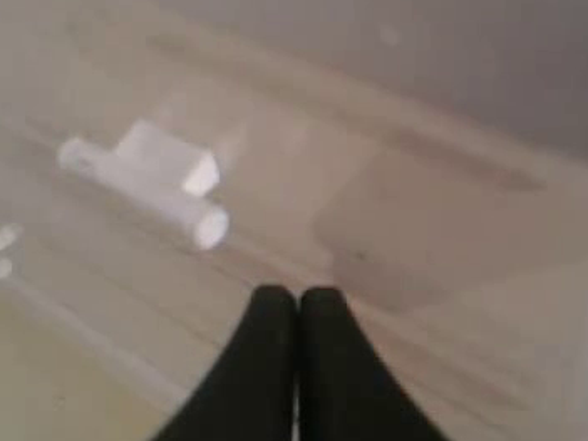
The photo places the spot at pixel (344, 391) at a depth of 9 centimetres.
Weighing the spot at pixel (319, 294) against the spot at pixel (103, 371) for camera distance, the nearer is the spot at pixel (319, 294).
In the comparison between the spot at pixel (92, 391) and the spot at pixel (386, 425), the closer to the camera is the spot at pixel (386, 425).
